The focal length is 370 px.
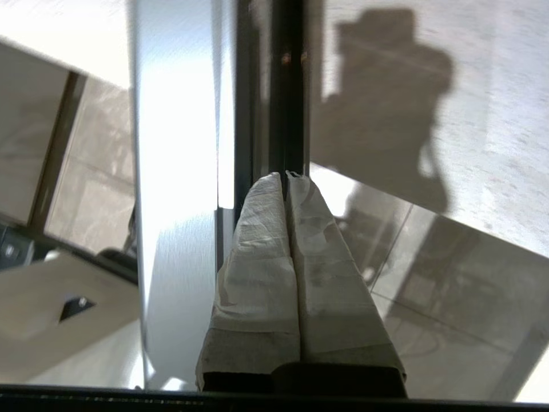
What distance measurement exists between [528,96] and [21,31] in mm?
542

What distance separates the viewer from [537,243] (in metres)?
0.350

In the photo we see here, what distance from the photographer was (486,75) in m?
0.338

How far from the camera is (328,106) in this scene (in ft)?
1.205

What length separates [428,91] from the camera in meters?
0.349

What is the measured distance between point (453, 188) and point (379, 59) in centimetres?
14.0

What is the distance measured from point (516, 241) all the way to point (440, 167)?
0.097m

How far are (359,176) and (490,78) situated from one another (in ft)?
0.463

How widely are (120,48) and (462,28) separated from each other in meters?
0.343

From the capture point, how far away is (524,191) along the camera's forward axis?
347mm

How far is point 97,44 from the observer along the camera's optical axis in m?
0.398

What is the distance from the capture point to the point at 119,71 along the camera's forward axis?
1.304 ft

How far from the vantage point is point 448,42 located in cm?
33.9

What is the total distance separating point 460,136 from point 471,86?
0.045 metres

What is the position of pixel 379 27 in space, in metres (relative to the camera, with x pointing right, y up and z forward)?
(0.097, 0.166, 0.348)

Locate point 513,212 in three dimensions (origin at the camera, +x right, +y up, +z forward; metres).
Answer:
(0.218, -0.006, 0.351)

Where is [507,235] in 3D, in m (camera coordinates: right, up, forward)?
(0.216, -0.028, 0.354)

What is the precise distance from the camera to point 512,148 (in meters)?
0.343
